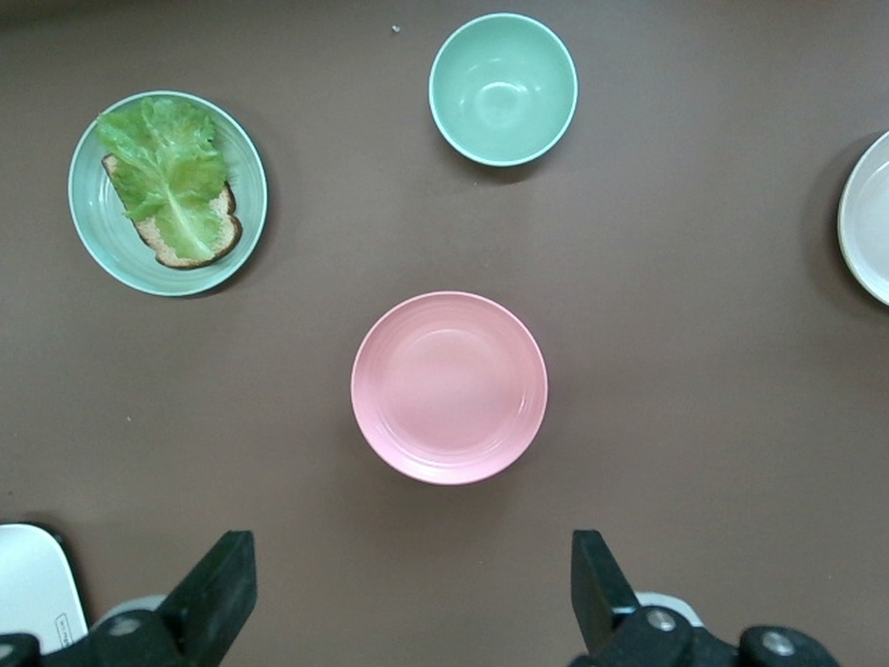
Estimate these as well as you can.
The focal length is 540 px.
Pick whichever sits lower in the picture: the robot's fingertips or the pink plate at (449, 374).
the robot's fingertips
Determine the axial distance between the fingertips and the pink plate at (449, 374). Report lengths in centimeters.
40.3 centimeters
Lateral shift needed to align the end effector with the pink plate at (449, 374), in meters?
0.010 meters to the right
